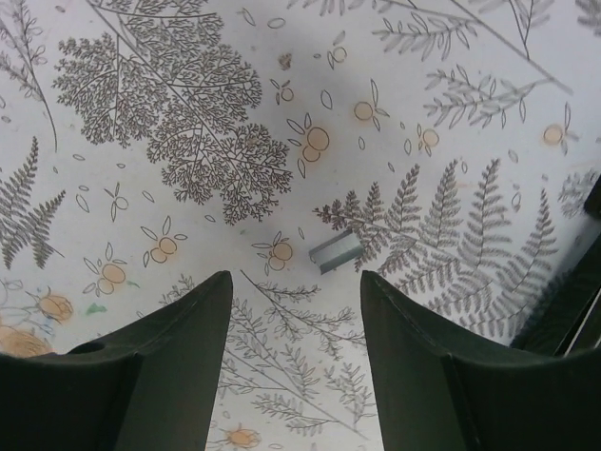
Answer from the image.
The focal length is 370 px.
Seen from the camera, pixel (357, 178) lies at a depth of 18.2 cm.
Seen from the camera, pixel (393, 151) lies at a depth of 17.7 cm.
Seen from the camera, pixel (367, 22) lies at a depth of 16.0 cm.
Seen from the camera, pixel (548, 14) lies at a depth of 15.6 cm.
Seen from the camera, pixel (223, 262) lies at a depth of 19.8 cm.
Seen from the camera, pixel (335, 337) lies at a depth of 21.1 cm.
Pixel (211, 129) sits 17.7 cm from the camera.
